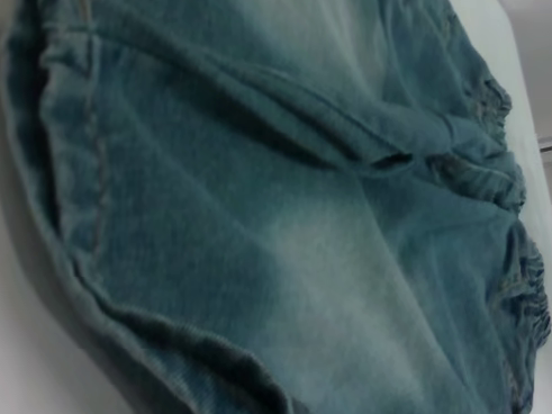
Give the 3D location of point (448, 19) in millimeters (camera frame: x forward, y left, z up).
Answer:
(522, -129, 141)

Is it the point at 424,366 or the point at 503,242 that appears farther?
the point at 503,242

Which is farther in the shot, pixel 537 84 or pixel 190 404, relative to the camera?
pixel 537 84

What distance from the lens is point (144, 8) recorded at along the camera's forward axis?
0.213 metres

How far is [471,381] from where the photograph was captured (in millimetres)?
394

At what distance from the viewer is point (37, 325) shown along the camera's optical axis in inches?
6.15

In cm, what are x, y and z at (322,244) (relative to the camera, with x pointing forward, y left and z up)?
(27.8, -1.9, -1.5)

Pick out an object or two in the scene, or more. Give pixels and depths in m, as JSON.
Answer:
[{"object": "waist", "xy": [513, 209], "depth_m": 0.529}, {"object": "leg hem", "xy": [55, 142], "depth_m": 0.153}, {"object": "shorts", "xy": [271, 197], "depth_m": 0.252}]

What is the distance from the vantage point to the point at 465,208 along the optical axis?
0.411 metres

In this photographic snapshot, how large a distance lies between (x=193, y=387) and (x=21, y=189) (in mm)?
66

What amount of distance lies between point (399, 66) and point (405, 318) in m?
0.170

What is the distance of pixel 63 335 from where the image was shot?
16.2cm

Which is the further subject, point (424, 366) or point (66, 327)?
point (424, 366)

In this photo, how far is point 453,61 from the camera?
520mm

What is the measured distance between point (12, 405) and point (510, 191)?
16.79 inches

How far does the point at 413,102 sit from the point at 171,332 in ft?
0.945

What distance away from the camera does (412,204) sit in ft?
1.177

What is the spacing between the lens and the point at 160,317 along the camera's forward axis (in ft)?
0.567
